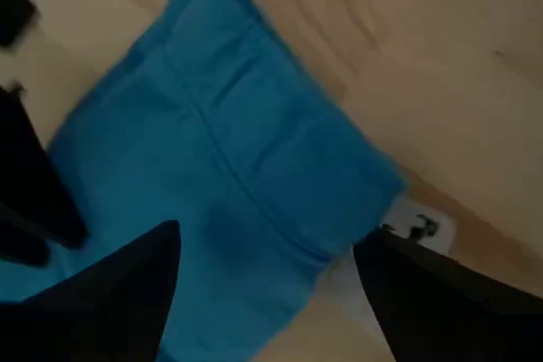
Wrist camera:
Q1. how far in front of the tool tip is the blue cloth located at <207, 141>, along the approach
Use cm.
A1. 5.0 cm

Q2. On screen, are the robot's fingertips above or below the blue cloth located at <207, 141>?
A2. Below

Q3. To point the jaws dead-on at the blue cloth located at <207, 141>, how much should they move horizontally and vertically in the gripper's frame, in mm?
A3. Left by 27 mm, then up by 21 mm

